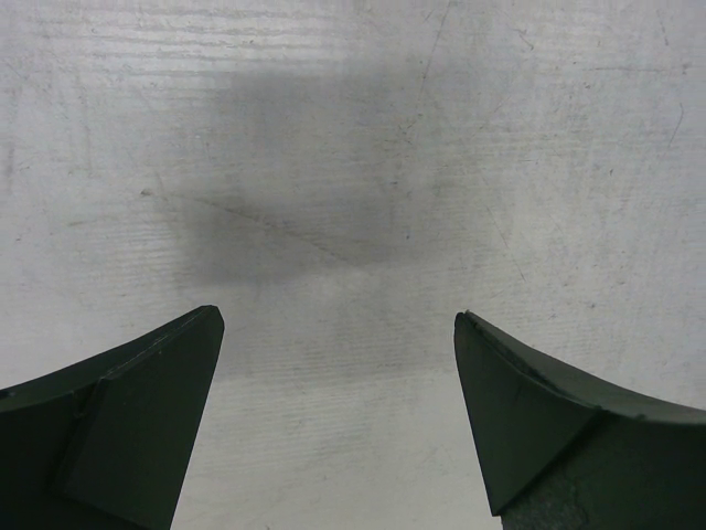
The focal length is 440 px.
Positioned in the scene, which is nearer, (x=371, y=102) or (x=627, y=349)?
(x=371, y=102)

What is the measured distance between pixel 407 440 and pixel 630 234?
0.166m

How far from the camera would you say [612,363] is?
0.260m

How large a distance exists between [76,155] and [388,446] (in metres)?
0.211

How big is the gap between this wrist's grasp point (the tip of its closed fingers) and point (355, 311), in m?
0.064

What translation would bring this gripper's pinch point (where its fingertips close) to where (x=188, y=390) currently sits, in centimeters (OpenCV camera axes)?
(-4.1, 1.7, -2.8)

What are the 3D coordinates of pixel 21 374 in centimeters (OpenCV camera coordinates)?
(-14.8, 4.7, 19.2)

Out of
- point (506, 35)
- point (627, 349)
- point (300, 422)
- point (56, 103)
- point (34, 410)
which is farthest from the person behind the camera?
point (627, 349)

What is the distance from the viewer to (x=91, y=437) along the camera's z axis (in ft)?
0.254

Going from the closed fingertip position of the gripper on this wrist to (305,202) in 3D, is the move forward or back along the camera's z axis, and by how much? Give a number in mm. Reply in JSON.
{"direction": "forward", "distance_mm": 39}

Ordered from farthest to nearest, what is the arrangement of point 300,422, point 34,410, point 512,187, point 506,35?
1. point 300,422
2. point 512,187
3. point 506,35
4. point 34,410

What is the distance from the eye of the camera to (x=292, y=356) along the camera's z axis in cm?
21.5

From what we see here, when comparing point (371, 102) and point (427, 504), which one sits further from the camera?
point (427, 504)

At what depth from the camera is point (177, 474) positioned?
0.115 metres

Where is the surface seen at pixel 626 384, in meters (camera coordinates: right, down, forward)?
(0.173, 0.072, 0.269)

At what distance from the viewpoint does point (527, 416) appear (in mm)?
87

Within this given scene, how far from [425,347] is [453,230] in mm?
64

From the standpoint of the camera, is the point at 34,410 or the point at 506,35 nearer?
the point at 34,410

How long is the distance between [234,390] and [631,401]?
7.13 inches

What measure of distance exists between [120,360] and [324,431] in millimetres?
161

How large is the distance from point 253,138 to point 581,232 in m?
0.168

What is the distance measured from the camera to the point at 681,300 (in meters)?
0.252

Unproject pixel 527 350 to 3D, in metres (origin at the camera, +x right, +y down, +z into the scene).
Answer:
(0.043, 0.020, 0.105)

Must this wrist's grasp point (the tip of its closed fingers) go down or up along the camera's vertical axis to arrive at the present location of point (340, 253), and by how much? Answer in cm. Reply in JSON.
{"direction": "up", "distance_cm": 2.5}

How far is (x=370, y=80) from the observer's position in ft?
0.573

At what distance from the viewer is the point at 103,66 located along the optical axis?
155 mm

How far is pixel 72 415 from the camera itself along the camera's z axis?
7.2 cm
